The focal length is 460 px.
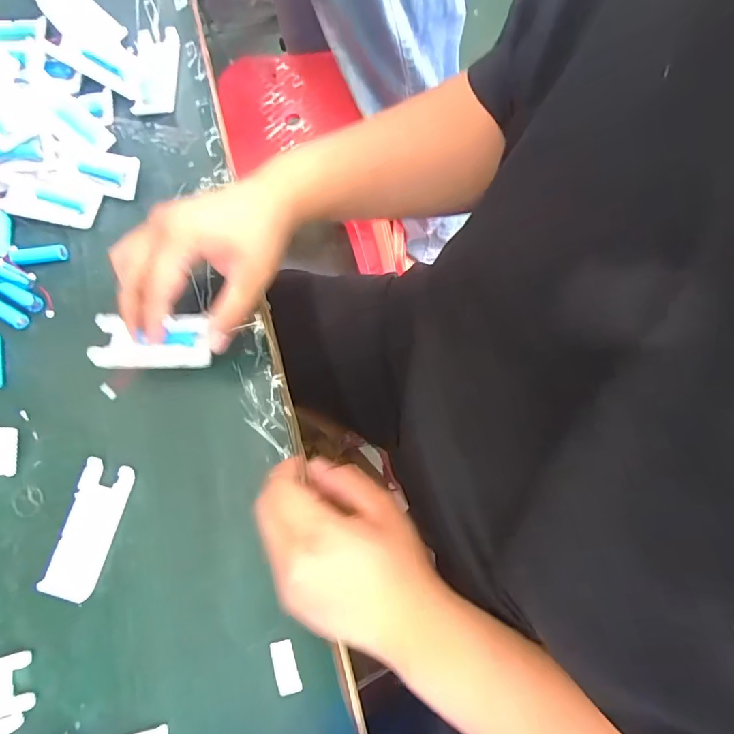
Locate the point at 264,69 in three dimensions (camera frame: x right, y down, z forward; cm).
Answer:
(-18.5, -53.6, 84.3)

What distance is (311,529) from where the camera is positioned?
27.3 cm

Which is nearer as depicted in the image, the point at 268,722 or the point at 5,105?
the point at 268,722

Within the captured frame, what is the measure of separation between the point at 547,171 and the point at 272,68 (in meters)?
0.792

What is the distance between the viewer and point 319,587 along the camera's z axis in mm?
277

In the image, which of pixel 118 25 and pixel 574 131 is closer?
pixel 574 131

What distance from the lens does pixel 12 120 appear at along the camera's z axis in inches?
17.39

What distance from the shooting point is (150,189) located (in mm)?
461

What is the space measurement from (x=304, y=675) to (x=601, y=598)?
0.739ft

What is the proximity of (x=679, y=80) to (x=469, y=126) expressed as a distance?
21.6 centimetres

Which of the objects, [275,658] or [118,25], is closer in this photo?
[275,658]

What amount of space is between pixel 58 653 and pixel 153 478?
5.60 inches

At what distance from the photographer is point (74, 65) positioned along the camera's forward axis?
48.4 centimetres

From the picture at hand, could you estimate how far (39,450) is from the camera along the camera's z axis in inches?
15.69

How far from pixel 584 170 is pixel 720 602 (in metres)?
0.197

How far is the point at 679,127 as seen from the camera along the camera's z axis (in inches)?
7.39

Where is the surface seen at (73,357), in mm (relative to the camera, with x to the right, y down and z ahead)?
(-268, -8, 426)

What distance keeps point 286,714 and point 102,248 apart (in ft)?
1.420

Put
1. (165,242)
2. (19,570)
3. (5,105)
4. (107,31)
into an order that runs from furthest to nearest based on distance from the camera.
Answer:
(107,31)
(5,105)
(19,570)
(165,242)

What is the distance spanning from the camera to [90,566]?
0.363 m

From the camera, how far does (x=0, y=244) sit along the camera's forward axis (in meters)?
0.439

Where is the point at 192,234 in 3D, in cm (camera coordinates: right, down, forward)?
(-12.5, -9.5, 33.4)

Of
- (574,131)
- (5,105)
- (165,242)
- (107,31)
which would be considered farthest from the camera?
(107,31)
